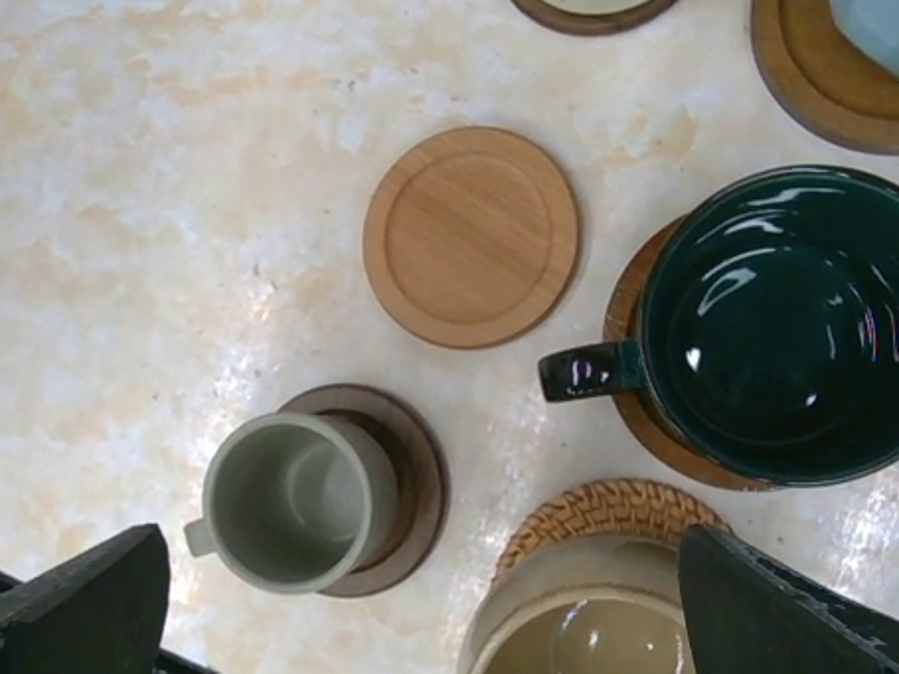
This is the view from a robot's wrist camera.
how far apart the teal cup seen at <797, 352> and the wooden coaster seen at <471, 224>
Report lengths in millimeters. 135
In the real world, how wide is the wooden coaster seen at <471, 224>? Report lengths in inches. 3.5
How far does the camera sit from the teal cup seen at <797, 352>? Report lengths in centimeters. 30.8
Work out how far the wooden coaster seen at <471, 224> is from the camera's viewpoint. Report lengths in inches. 13.7
